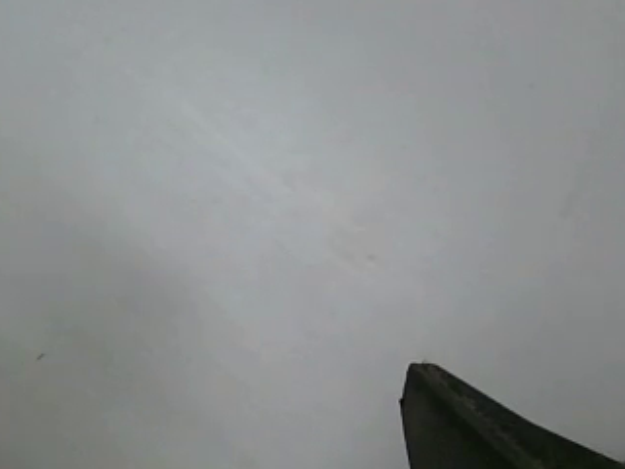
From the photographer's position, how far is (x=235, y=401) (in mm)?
361

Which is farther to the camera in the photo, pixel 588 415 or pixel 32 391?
pixel 588 415

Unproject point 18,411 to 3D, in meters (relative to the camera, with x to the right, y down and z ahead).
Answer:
(-0.134, 0.081, 0.333)

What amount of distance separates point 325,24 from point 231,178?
88 millimetres

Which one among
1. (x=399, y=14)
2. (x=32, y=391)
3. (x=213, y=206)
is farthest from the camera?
(x=399, y=14)

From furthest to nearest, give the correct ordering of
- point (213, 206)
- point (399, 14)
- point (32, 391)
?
point (399, 14) → point (213, 206) → point (32, 391)

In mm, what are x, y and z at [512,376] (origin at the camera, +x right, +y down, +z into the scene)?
(101, 72, 400)

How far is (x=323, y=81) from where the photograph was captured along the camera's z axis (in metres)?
0.381

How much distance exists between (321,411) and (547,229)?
0.149m

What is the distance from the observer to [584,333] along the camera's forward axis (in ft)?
1.354

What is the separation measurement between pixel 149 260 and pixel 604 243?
0.771ft

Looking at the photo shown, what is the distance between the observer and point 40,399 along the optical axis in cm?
33.6

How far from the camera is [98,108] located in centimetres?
35.1

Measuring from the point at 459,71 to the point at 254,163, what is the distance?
11.5 cm

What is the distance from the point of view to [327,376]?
374 mm

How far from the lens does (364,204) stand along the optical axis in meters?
0.384

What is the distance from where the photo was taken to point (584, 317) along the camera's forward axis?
41.3cm

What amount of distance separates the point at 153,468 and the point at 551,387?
0.207m

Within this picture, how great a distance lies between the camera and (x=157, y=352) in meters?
0.352

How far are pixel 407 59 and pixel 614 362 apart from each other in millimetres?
190

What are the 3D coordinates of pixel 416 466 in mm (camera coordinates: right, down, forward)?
(19, 42, 141)

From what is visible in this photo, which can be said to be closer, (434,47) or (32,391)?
(32,391)

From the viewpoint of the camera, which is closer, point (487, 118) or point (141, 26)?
point (141, 26)
